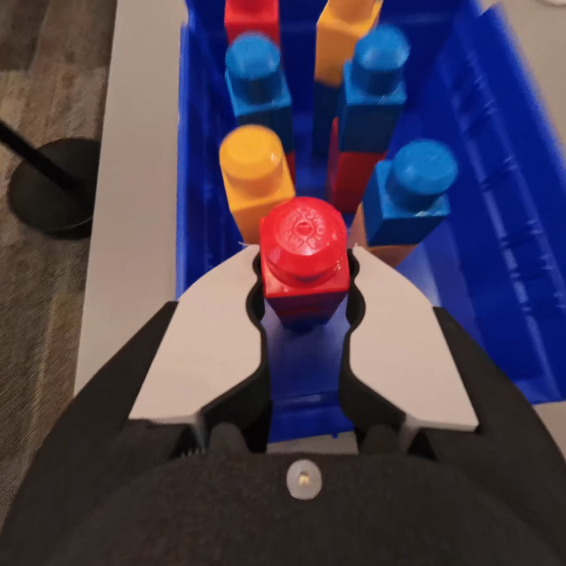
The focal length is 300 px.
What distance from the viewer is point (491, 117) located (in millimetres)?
195

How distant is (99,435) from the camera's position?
0.063 meters

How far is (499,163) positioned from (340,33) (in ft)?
0.444

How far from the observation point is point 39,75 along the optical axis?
1337mm

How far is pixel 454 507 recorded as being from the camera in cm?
4.6

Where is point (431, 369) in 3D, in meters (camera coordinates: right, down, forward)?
(0.036, 0.021, 0.071)

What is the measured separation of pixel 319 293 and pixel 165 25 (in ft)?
1.310

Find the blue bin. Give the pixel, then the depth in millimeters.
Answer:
(531, 224), 172 millimeters

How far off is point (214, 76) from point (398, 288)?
23.3 cm

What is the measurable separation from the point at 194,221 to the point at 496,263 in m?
0.205

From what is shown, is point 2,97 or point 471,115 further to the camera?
point 2,97

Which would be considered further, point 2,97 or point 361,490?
point 2,97

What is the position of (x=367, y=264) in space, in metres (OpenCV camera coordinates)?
(0.032, -0.007, 0.110)

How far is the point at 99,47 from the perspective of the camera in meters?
1.361

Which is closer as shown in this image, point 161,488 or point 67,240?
point 161,488

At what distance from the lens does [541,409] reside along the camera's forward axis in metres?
0.213

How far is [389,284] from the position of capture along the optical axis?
0.099 metres

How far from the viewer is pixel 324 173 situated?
10.67 inches
